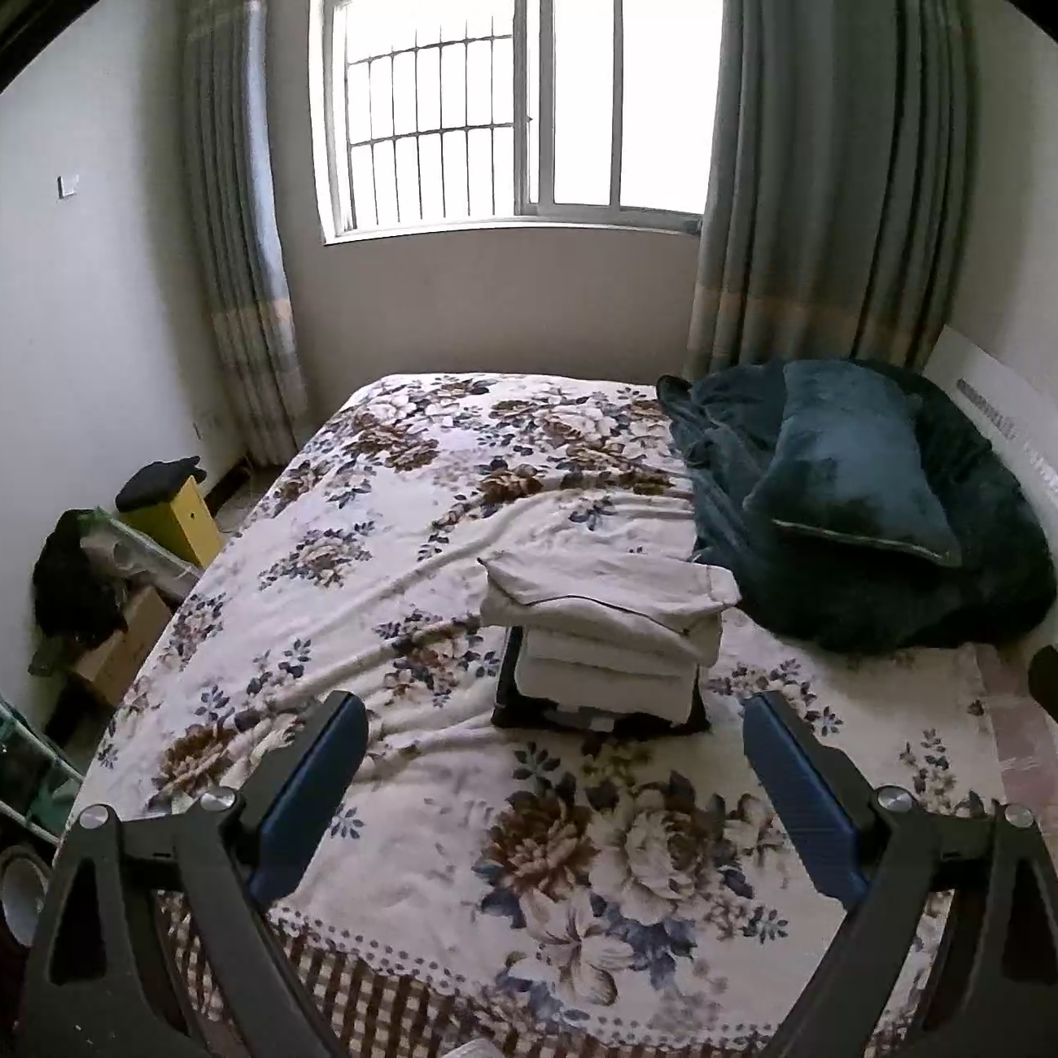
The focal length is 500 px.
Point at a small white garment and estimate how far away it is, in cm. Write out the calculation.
Pixel: (654, 604)
Endpoints: (487, 574), (719, 618)
Size in pixels = √((719 - 487)² + (618 - 574)²) = 236 px
Physical size ≈ 30.4 cm
Distance = focal length · physical size / size in pixels = 500 · 30.4 / 236 = 64.4 cm
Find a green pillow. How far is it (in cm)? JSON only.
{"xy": [844, 475], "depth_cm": 76.0}
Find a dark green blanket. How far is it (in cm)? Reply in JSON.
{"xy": [840, 596], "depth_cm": 73.4}
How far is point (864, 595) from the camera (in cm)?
71.5
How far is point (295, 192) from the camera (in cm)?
131.3
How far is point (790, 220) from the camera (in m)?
1.147
